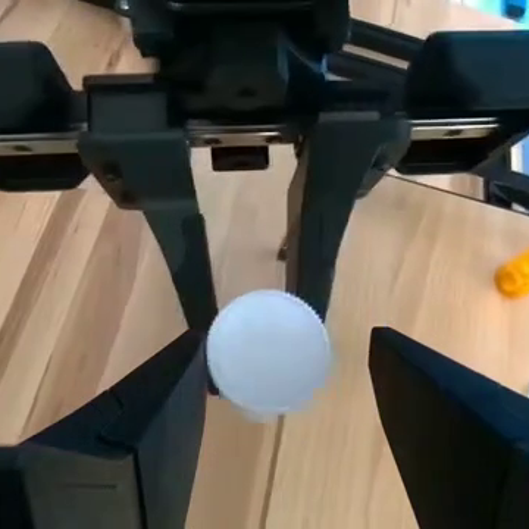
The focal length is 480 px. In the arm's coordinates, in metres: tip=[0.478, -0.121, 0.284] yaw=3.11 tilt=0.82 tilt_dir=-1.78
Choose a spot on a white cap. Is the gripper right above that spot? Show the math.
White cap: at (266, 350)
Spot straight below the gripper: (298, 347)
Gap right in the picture ≈ -0.009 m
Gap up in the picture ≈ -0.002 m
Picture right, in the arm's axes = (cos(yaw), sin(yaw)) = (cos(3.11), sin(3.11)) = (-1.000, 0.032)
Picture up, in the arm's axes = (-sin(yaw), cos(yaw)) = (-0.032, -1.000)
Move = gap right × picture right + gap up × picture up = -0.009 × (-1.000, 0.032) + (-0.002) × (-0.032, -1.000) = (0.009, 0.002) m
Target = tip + move = (0.478, -0.121) + (0.009, 0.002) = (0.487, -0.119) m
Distance to move = √(0.009² + 0.002²) = 0.009 m
Lined up (within 0.02 m)? 0.009 < 0.02, so yes
